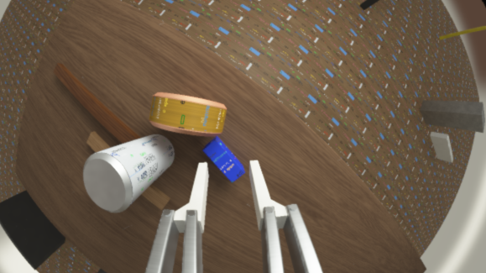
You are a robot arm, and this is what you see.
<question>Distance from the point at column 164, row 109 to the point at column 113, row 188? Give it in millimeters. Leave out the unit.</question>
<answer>84</answer>
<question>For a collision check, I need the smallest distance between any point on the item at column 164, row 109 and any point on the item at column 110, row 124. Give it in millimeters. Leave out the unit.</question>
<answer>49</answer>
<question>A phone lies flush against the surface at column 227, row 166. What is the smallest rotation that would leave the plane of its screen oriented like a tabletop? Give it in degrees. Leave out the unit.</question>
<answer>0</answer>
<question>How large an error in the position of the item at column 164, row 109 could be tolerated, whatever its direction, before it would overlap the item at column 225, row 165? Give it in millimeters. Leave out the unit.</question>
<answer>6</answer>
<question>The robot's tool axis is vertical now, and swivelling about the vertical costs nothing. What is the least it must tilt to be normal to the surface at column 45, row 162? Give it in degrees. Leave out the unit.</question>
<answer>0</answer>
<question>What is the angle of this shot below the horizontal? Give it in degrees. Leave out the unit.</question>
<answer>81</answer>
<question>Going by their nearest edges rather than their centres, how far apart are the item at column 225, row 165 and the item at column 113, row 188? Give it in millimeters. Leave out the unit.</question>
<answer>44</answer>
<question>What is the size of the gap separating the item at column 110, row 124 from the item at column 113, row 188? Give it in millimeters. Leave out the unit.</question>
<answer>5</answer>
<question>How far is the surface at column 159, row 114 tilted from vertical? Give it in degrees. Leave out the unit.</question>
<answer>62</answer>
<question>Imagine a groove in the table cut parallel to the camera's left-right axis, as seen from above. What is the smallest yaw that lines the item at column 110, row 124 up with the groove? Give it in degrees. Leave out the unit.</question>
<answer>38</answer>
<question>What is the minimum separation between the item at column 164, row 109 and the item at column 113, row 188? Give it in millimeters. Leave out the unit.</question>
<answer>20</answer>
